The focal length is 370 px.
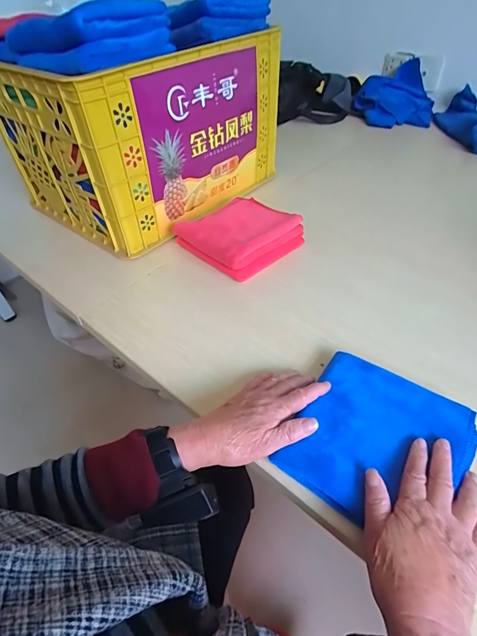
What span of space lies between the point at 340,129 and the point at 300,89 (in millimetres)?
306

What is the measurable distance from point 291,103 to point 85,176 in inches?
40.42

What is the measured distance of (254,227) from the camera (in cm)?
64.6

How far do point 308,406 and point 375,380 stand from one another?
0.300 feet

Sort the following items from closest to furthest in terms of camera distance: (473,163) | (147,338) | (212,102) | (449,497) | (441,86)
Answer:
(449,497), (147,338), (212,102), (473,163), (441,86)

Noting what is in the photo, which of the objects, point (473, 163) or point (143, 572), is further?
point (473, 163)

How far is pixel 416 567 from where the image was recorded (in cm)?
27.5

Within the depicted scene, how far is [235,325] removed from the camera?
0.538 meters

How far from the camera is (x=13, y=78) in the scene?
1.978ft

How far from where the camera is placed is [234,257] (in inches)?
23.14

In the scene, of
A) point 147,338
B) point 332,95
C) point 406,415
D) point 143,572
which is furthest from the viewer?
point 332,95

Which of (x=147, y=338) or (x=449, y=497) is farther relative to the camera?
(x=147, y=338)

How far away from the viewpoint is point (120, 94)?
545 millimetres

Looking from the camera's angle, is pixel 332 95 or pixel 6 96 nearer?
pixel 6 96

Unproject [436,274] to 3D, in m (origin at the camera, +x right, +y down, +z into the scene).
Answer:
(0.321, -0.071, 0.595)

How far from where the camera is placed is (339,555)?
3.138 ft

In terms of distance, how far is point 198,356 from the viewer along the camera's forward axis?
50.2cm

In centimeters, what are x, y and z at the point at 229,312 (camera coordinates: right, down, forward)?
(-1.4, -0.8, 55.6)

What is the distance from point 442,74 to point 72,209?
1.278 metres

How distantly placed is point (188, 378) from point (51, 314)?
119.9 centimetres

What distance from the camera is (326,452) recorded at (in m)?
0.368

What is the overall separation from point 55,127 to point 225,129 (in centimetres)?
31.0

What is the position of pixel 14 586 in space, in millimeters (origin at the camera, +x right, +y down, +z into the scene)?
(-103, 124, 169)
